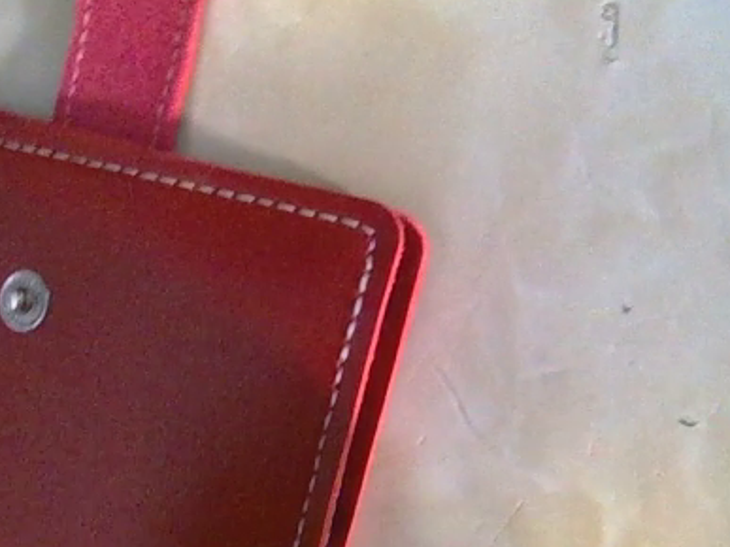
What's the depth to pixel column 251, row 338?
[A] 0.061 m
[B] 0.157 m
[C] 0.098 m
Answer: [C]
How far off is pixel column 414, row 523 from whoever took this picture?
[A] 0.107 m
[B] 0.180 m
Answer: [A]
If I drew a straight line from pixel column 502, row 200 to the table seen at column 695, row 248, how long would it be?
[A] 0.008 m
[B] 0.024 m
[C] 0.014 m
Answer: [B]
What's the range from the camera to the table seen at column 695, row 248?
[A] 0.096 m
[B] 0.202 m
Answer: [A]
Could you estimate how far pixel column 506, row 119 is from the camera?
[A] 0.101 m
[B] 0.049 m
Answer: [A]
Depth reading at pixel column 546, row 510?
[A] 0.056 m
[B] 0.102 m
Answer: [B]
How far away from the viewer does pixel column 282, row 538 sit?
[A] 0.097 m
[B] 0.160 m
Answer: [A]
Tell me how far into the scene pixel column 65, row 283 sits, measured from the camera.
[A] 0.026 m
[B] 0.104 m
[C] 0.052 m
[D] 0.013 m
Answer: [B]
